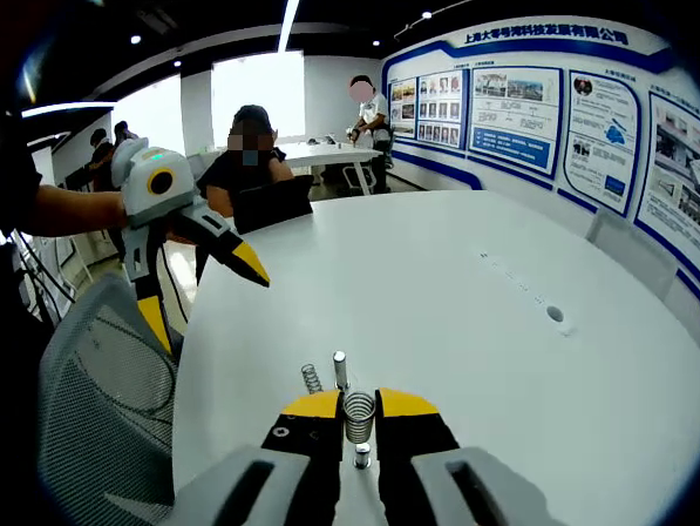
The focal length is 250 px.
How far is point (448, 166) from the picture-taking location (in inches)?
115.44

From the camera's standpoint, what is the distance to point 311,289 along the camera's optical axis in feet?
1.347

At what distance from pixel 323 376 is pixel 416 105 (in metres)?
4.055

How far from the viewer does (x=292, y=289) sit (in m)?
0.412

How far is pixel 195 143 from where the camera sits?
140.34 inches

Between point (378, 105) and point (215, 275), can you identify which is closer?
point (215, 275)

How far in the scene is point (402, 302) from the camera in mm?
375

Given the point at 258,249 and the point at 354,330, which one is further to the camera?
the point at 258,249

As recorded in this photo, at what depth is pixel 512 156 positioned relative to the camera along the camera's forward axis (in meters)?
1.902

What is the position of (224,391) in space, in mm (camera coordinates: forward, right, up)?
(240, -152, -151)

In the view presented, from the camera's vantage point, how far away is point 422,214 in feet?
2.316

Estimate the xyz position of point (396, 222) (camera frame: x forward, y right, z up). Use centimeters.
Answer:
(64.4, 12.4, 10.8)

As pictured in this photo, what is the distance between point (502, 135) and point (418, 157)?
174.5 centimetres

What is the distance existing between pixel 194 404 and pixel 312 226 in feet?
1.656

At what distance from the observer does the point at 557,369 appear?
230mm

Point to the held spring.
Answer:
[358, 416]

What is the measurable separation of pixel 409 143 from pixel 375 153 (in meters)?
1.978

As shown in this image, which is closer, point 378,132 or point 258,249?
point 258,249
